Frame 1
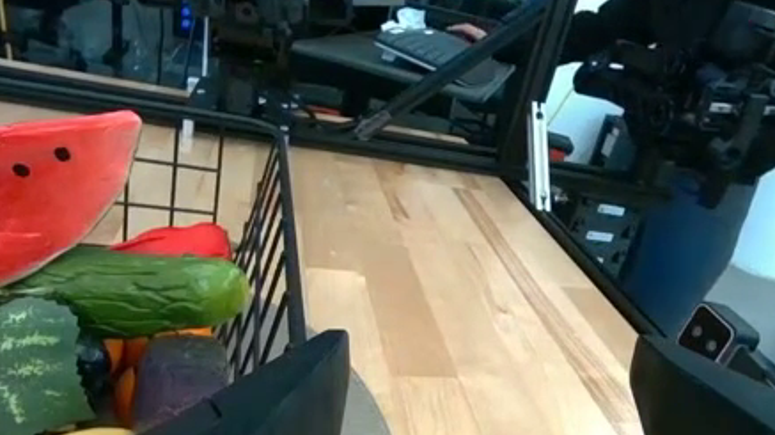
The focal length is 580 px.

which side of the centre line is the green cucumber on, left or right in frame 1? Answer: left
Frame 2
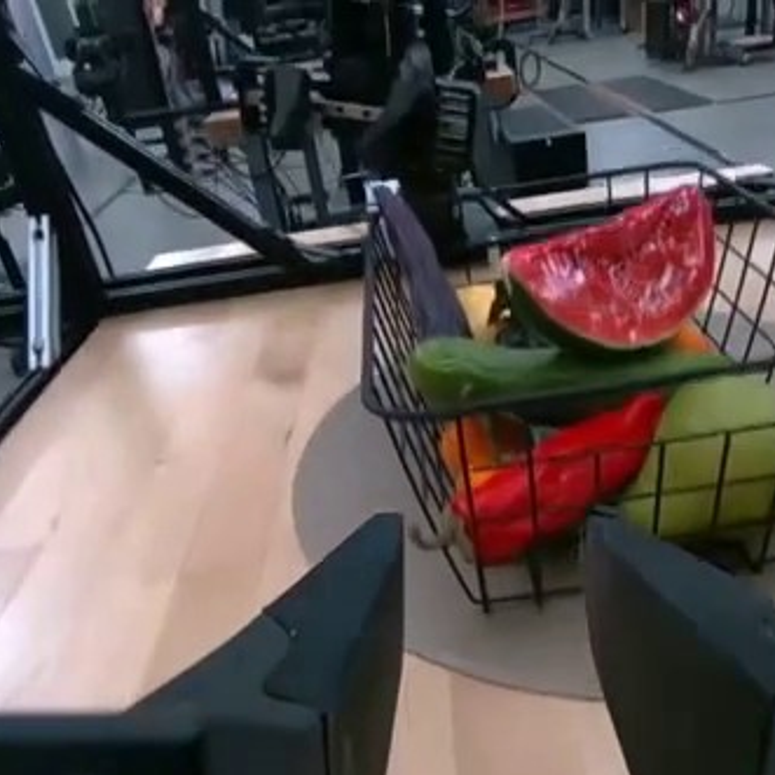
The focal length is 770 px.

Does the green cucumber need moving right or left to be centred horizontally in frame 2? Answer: left
